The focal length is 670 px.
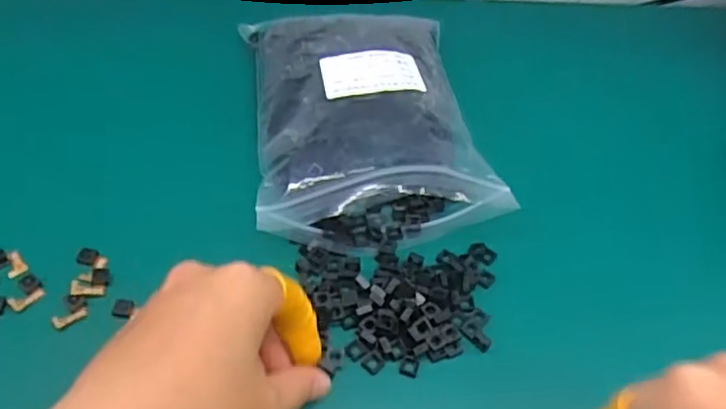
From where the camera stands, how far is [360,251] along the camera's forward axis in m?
0.366

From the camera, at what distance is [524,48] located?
1.790 ft

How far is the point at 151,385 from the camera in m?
0.223

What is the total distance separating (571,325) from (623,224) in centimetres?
8.3

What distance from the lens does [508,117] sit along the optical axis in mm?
509

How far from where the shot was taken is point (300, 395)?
11.31 inches

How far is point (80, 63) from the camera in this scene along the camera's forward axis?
0.559 m

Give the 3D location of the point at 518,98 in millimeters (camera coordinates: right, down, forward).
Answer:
(121, -83, 518)

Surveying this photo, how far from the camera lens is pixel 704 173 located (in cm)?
43.8

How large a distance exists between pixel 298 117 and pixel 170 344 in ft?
0.650

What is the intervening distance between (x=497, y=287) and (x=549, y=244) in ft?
0.163

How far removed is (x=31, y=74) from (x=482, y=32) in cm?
36.2

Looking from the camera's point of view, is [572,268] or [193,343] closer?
[193,343]

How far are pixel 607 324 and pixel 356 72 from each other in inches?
8.30

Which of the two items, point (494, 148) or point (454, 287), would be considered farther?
point (494, 148)

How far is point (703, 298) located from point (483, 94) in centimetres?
22.0

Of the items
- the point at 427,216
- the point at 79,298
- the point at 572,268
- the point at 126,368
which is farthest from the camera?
the point at 572,268

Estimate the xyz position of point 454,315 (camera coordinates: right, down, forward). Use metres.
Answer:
(0.047, 0.057, 0.343)

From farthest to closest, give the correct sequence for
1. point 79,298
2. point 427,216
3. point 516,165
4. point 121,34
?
point 121,34 > point 516,165 > point 427,216 > point 79,298

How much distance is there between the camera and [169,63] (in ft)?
2.002

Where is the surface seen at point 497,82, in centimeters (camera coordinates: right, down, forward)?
(10.6, -9.6, 52.3)

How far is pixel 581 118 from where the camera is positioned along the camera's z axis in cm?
50.1

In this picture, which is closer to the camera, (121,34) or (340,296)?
(340,296)
